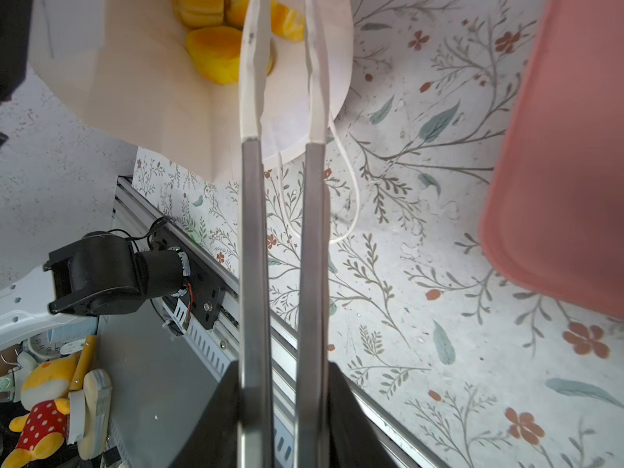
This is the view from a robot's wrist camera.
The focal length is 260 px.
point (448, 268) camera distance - 20 centimeters
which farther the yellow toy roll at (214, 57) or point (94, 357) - point (94, 357)
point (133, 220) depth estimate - 49 centimeters
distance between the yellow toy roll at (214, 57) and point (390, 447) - 37 centimeters
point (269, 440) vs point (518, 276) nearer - point (269, 440)
